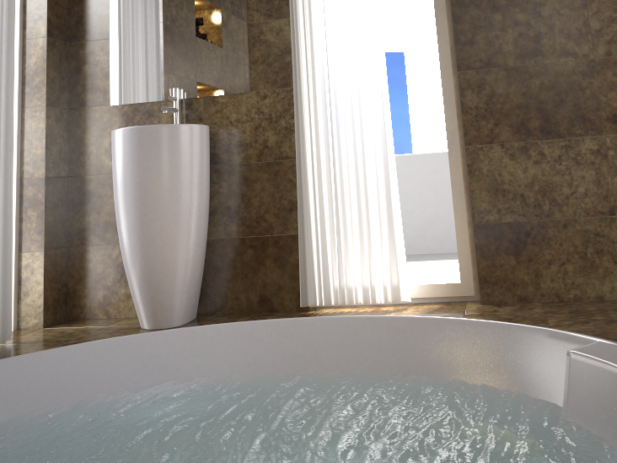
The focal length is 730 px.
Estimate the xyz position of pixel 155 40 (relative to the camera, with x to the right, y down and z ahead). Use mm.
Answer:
(-815, -988, 3773)

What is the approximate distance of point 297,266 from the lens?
145 inches

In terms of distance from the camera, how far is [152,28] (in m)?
3.77

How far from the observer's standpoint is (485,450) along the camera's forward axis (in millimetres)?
1526

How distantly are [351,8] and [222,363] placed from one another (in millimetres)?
1949

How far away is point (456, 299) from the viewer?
11.9 feet

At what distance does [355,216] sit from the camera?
3.59 meters

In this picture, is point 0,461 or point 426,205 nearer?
point 0,461

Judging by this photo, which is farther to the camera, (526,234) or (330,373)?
(526,234)

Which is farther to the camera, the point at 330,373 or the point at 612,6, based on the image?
the point at 612,6

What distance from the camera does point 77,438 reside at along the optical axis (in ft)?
5.86

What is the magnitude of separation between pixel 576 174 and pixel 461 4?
0.95m

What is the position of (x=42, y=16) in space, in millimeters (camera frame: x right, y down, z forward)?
(-1393, -1095, 3712)

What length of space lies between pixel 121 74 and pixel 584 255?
2458 millimetres

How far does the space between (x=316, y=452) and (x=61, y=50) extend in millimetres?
2958

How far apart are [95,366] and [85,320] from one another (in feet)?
6.11

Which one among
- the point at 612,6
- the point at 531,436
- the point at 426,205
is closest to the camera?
the point at 531,436

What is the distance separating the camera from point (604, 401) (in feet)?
5.05

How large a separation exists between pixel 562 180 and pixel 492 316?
0.70 m

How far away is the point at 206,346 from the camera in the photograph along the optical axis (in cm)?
225

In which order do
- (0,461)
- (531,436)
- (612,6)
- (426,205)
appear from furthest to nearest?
(426,205) → (612,6) → (0,461) → (531,436)

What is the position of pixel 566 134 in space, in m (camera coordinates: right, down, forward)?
(1.19, -0.43, 3.32)

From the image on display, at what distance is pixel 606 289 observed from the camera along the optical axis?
3340 millimetres
